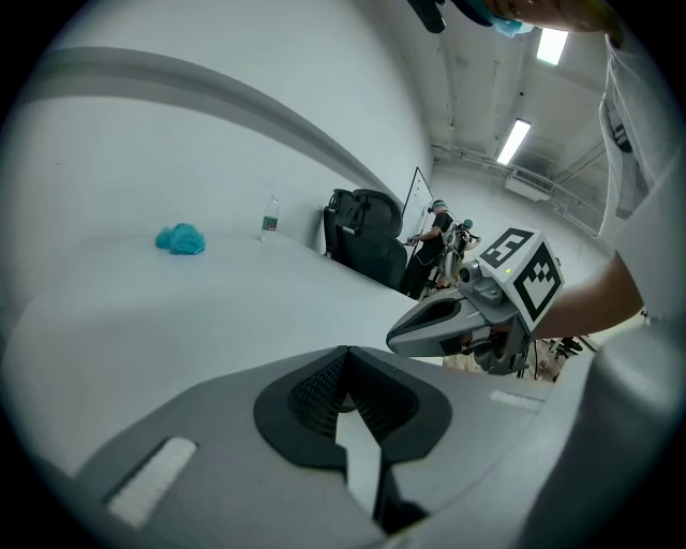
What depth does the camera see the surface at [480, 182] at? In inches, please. about 113.4in
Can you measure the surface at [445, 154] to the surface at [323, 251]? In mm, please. about 3688mm
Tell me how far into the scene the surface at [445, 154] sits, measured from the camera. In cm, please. about 285.1cm
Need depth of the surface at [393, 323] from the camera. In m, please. about 0.400m
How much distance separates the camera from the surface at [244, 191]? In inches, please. about 31.3in
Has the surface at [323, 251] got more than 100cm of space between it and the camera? yes
